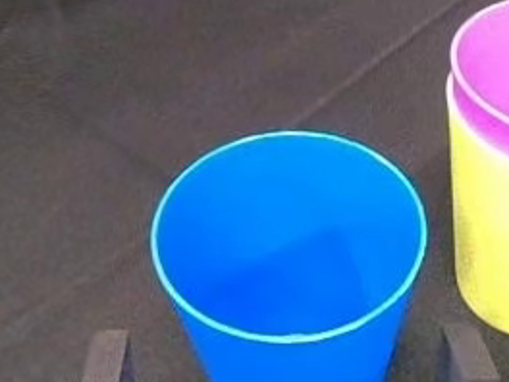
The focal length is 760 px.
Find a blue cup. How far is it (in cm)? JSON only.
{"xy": [292, 232], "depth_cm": 22.1}
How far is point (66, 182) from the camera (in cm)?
31.3
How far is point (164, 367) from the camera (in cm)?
24.4
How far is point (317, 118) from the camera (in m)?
0.33
